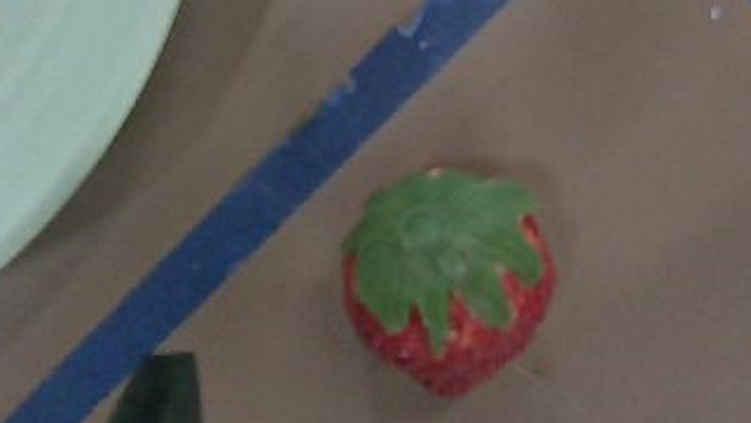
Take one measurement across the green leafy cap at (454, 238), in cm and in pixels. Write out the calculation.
Physical span ≈ 2.5 cm
Edge pixels: (401, 330), (489, 180)
Span in the image = sqrt((489 - 401)^2 + (330 - 180)^2) = 174 px
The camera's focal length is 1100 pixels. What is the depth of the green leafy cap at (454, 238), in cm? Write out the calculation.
Depth = focal length * physical span / span in the image = 1100 * 2.5 / 174 = 15.8 cm
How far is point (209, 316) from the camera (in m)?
0.18
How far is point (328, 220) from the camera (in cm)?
17.7
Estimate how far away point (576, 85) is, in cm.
16.9
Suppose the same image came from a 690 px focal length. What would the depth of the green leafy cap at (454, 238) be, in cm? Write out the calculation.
Depth = focal length * physical span / span in the image = 690 * 2.5 / 174 = 9.9 cm
